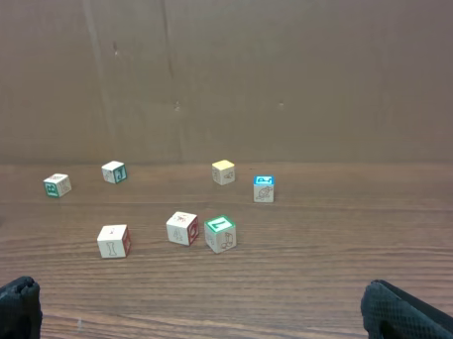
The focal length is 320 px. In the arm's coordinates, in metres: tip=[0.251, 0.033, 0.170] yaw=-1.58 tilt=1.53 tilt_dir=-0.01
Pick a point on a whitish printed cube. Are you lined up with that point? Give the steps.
Whitish printed cube: pixel (114, 238)
Going straight down, the gripper lands: below the picture
Offset right in the picture ~ -0.127 m
Offset up in the picture ~ 0.245 m
Picture right, in the arm's axes = (cos(yaw), sin(yaw)) = (cos(-1.58), sin(-1.58)) = (-0.009, -1.000)
Picture up, in the arm's axes = (-sin(yaw), cos(yaw)) = (1.000, -0.009)
Move = offset right * picture right + offset up * picture up = -0.127 * (-0.009, -1.000) + 0.245 * (1.000, -0.009) = (0.246, 0.125) m
New position = tip + move = (0.251, 0.033) + (0.246, 0.125) = (0.497, 0.158) m
Distance to move = sqrt(0.246**2 + 0.125**2) = 0.276 m
Lined up (within 0.02 m)? 0.276 >= 0.02, so no
